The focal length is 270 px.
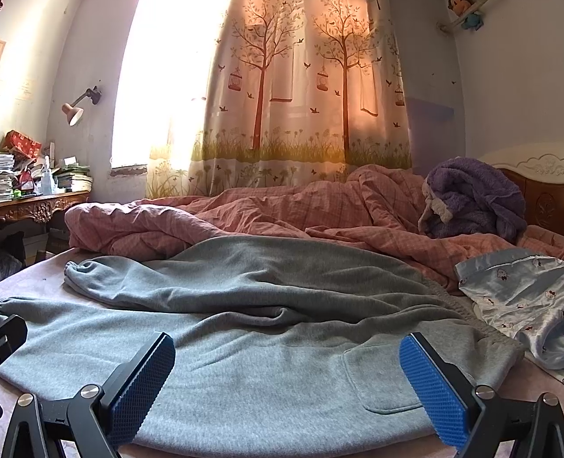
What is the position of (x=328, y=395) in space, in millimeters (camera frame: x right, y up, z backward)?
(46, -162, -227)

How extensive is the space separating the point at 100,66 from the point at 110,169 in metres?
0.77

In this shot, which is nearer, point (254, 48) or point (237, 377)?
point (237, 377)

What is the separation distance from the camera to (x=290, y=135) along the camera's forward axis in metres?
1.36

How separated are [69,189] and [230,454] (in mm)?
1626

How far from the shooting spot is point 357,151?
4.727 feet

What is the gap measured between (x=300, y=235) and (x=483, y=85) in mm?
1643

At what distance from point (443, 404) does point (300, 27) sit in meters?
1.67

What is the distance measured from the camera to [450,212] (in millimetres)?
703

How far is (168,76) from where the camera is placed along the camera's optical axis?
52.01 inches

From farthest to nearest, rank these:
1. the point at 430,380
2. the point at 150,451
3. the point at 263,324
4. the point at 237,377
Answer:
the point at 263,324, the point at 237,377, the point at 150,451, the point at 430,380

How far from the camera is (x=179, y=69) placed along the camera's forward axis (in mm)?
1278

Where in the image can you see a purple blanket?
[472,196]

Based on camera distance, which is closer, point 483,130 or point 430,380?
point 430,380

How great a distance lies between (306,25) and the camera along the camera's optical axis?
3.948 ft

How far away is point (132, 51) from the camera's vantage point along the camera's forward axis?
1.28 metres

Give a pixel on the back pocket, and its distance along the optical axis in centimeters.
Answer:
(380,376), 24.3 centimeters

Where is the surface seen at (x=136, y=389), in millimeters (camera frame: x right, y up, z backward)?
(-48, -50, -67)

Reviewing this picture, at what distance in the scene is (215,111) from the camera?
1.33 meters
